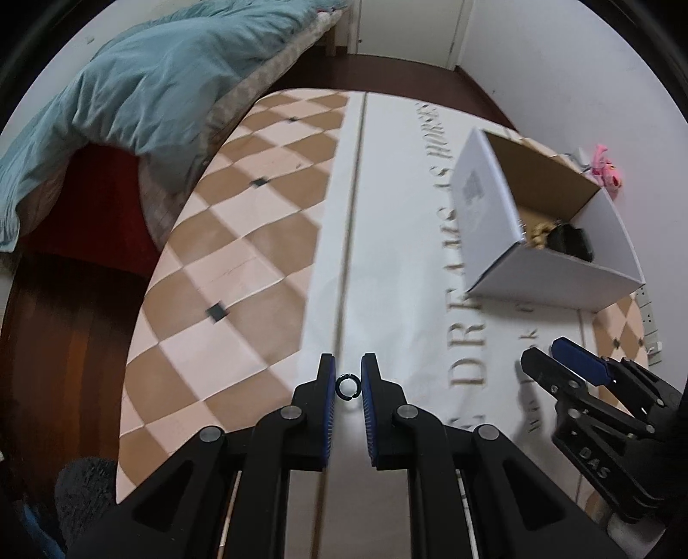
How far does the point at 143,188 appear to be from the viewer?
0.256 m

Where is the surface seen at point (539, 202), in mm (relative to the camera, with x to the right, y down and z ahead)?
(208, -97, 215)

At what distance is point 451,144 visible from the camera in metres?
0.260

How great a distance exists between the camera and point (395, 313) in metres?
0.171

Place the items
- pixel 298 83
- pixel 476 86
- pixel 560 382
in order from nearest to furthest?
1. pixel 560 382
2. pixel 298 83
3. pixel 476 86

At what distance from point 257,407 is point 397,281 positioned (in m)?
0.123

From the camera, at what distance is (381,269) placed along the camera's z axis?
0.184 m

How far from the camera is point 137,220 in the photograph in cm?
29.2

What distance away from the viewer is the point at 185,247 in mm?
182

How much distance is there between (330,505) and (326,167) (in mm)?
264

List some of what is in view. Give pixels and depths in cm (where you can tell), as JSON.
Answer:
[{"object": "small dark ring", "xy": [347, 386]}, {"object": "teal duvet", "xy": [142, 90]}, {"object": "round table", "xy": [241, 267], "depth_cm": 17.8}]

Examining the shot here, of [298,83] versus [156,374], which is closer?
[156,374]

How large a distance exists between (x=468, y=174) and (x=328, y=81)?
1.582m

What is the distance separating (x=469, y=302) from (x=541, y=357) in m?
0.067

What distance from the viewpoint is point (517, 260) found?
12.9 cm

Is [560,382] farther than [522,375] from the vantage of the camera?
No

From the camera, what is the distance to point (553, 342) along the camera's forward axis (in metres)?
0.158

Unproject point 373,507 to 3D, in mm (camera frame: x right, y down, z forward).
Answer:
(17, 129, 119)
